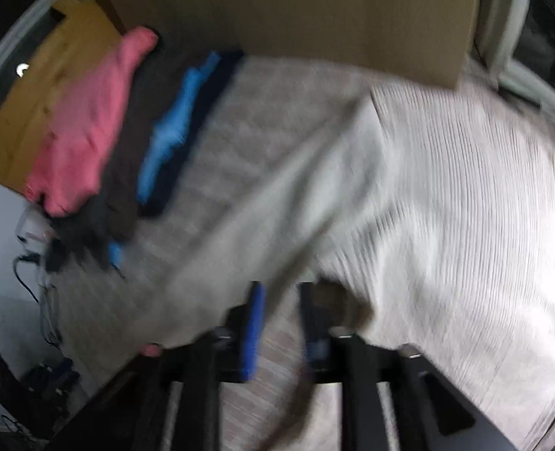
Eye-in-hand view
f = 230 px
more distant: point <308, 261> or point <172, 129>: Point <172, 129>
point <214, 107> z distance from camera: 22.9 cm
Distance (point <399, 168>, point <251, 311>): 16.1 cm
